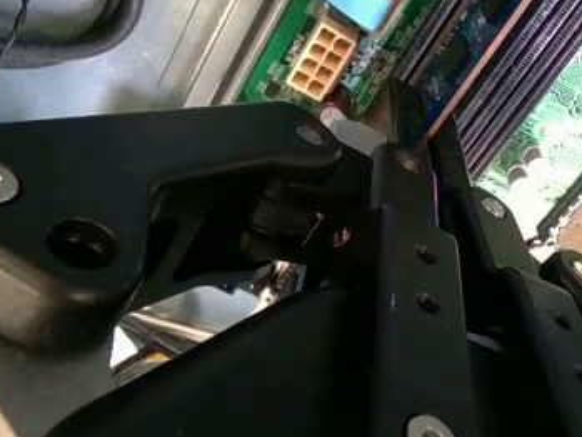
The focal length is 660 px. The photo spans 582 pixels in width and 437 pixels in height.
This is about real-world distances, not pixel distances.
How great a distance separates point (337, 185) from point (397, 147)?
0.073ft

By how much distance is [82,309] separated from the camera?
0.07 m

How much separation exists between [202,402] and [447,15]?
0.380ft

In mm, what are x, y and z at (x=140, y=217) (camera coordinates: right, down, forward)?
(-17, 0, 79)

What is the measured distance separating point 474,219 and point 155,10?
11.0 cm

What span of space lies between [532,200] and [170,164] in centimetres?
12.7

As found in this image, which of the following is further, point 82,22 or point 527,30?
point 82,22

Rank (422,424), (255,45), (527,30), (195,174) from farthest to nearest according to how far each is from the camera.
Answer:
(255,45) > (527,30) > (195,174) > (422,424)

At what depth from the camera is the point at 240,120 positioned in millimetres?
106

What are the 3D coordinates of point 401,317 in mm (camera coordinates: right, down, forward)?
(13, 12, 78)

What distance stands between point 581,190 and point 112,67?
0.453 feet

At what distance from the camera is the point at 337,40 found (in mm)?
156

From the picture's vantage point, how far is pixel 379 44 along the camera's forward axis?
0.16 metres

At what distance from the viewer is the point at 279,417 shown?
70mm

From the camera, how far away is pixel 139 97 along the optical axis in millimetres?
197

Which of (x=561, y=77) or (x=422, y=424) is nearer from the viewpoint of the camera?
(x=422, y=424)

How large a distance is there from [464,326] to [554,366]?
0.01m

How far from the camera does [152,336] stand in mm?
231

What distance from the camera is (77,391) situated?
0.232 ft

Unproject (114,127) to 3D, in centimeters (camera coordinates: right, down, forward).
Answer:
(-2.3, -1.2, 9.1)

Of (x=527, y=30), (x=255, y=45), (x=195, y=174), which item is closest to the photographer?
(x=195, y=174)

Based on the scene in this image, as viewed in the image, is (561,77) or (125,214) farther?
(561,77)

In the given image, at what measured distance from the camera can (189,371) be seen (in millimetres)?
71
